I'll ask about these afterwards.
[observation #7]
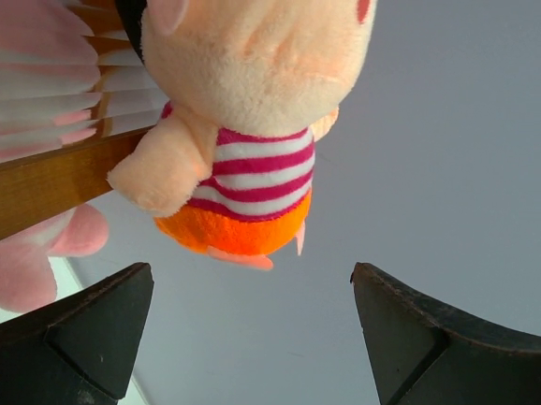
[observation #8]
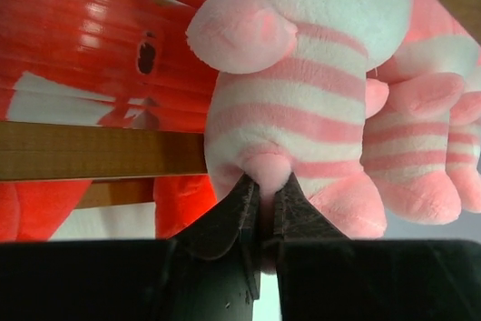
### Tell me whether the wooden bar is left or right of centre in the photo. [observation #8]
left

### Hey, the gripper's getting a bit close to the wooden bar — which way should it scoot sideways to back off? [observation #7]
right

